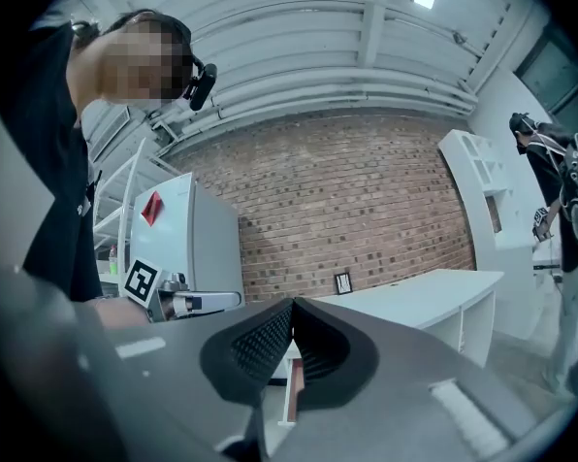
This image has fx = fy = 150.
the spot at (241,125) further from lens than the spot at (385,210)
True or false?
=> True.
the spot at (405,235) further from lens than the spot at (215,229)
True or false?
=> True.
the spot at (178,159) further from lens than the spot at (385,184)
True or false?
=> True.
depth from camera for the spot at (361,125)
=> 47.4 inches.
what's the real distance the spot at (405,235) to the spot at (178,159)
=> 102.3 inches.
